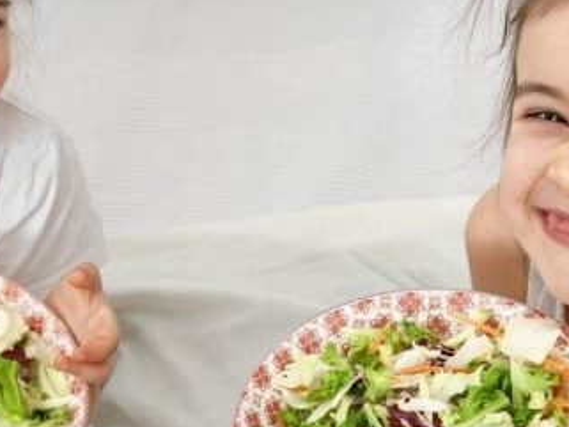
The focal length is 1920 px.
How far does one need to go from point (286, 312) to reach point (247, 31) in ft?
1.51

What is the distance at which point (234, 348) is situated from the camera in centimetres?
167

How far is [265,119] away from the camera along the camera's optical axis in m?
1.96

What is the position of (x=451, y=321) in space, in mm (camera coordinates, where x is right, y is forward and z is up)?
(111, 1290, -72)

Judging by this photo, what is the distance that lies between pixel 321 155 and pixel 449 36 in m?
0.20

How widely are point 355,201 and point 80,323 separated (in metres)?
0.53

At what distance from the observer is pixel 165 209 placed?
188cm

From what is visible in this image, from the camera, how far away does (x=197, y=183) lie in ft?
6.24

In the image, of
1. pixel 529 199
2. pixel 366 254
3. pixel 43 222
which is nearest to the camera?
pixel 529 199

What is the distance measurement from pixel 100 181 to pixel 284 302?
0.29m

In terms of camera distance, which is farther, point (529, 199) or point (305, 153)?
point (305, 153)

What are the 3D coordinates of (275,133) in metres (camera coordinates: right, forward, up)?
(-0.01, 1.95, 0.08)

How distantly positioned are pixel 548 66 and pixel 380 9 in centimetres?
88

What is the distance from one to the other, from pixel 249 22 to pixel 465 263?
1.49ft

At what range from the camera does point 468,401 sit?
1.21 metres

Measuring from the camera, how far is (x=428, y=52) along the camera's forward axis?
202 cm

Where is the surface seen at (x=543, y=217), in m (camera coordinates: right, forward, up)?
(0.17, 1.25, 0.00)

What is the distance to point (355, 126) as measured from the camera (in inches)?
76.7

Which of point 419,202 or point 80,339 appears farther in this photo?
point 419,202

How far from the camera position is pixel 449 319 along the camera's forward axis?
1291mm

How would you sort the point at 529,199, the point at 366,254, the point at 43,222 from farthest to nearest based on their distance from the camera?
the point at 366,254
the point at 43,222
the point at 529,199

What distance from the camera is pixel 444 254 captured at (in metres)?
1.77
